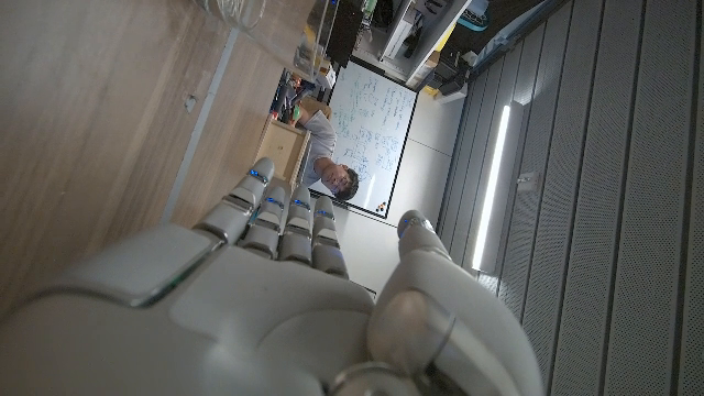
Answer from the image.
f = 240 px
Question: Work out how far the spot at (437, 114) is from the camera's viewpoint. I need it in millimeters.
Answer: The camera is 2526 mm from the spot at (437, 114).

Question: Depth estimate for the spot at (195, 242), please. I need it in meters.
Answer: It's roughly 0.070 m from the lens.

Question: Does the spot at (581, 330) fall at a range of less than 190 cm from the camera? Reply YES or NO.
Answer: YES

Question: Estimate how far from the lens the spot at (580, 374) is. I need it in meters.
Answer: About 1.110 m.

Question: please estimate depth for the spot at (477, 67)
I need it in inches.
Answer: 98.9 in, roughly.

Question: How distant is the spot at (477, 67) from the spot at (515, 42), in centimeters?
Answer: I get 38.3 cm.

